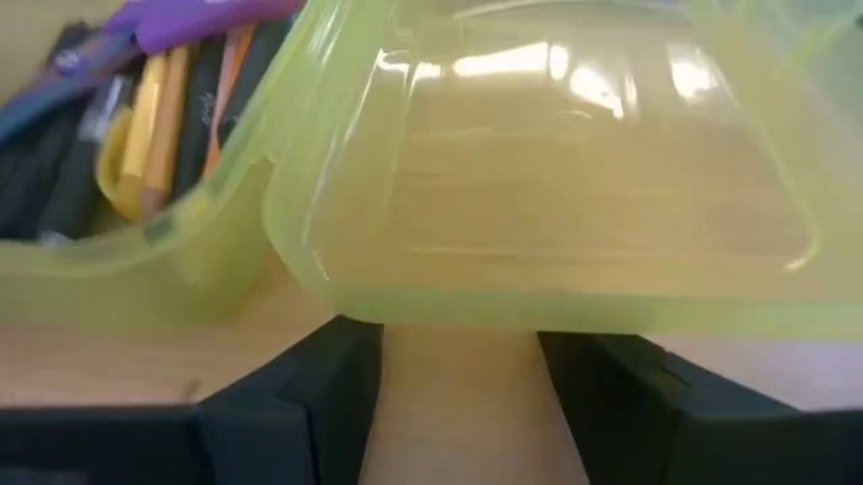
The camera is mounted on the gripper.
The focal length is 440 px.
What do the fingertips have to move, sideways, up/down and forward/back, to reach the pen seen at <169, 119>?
Left: 10.1 centimetres, then up: 4.3 centimetres, then forward: 6.0 centimetres.
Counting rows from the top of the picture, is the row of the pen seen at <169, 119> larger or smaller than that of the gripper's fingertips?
Smaller.
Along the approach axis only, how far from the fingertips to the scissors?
9.0 centimetres.
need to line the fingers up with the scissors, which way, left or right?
Left.
